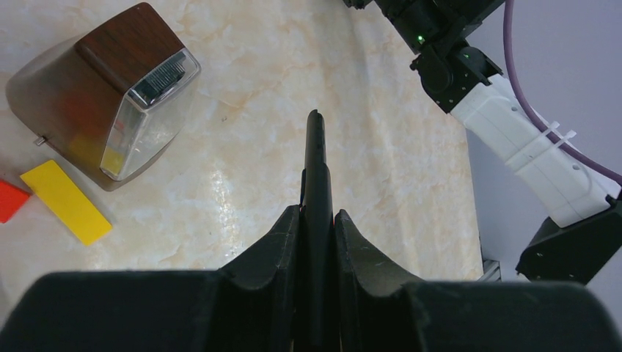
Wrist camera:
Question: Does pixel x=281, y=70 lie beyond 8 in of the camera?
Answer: Yes.

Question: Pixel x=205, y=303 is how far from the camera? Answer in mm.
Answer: Close to 37 mm.

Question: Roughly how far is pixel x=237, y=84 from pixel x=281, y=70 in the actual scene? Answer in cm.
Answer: Roughly 6.8 cm.

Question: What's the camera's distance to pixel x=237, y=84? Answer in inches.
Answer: Looks like 14.7 in.

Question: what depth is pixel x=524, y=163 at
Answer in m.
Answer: Depth: 0.350 m.

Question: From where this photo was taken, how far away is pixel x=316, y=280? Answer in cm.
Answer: It's roughly 10.1 cm from the lens.

